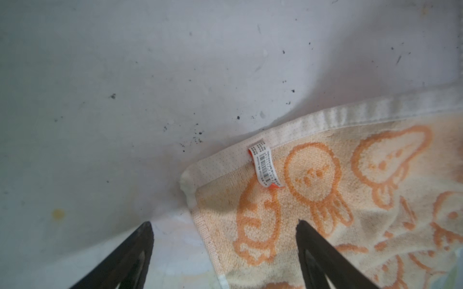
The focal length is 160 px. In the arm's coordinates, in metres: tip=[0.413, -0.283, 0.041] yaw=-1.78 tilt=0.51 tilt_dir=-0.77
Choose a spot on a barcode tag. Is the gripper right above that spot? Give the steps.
Barcode tag: pixel (261, 153)
Where the gripper would land: (214, 211)
Offset right in the picture ≈ 0.037 m
Offset up in the picture ≈ 0.039 m
Picture right, in the arm's axes = (cos(yaw), sin(yaw)) = (cos(-1.78), sin(-1.78)) = (-0.208, -0.978)
Picture up, in the arm's axes = (-sin(yaw), cos(yaw)) = (0.978, -0.208)
Move = offset right * picture right + offset up * picture up = 0.037 * (-0.208, -0.978) + 0.039 * (0.978, -0.208) = (0.030, -0.044) m
Goal = tip + move = (0.413, -0.283) + (0.030, -0.044) = (0.443, -0.327) m
Distance to move = sqrt(0.030^2 + (-0.044)^2) = 0.053 m
Lined up (within 0.02 m)? 0.053 >= 0.02, so no
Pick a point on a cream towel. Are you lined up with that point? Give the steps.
Cream towel: pixel (369, 160)
Where the gripper would land: (214, 211)
Offset right in the picture ≈ 0.127 m
Offset up in the picture ≈ 0.032 m
Picture right, in the arm's axes = (cos(yaw), sin(yaw)) = (cos(-1.78), sin(-1.78)) = (-0.208, -0.978)
Picture up, in the arm's axes = (-sin(yaw), cos(yaw)) = (0.978, -0.208)
Move = offset right * picture right + offset up * picture up = 0.127 * (-0.208, -0.978) + 0.032 * (0.978, -0.208) = (0.005, -0.131) m
Goal = tip + move = (0.413, -0.283) + (0.005, -0.131) = (0.418, -0.414) m
Distance to move = sqrt(0.005^2 + (-0.131)^2) = 0.131 m
Lined up (within 0.02 m)? 0.131 >= 0.02, so no
